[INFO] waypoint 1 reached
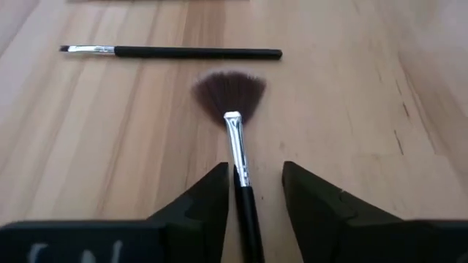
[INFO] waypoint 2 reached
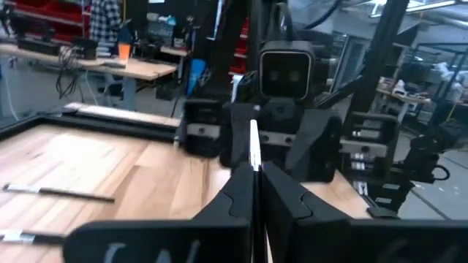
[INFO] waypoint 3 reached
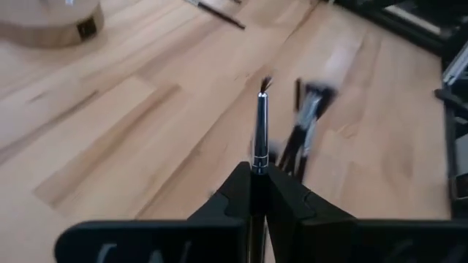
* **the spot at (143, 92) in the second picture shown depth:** 292.0 cm
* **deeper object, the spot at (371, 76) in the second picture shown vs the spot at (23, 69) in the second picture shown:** The spot at (23, 69) in the second picture shown
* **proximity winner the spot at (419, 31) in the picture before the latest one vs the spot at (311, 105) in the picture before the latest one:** The spot at (311, 105) in the picture before the latest one
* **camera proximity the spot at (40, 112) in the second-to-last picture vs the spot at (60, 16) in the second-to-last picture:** The spot at (40, 112) in the second-to-last picture
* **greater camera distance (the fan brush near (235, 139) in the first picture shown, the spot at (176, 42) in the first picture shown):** The spot at (176, 42) in the first picture shown
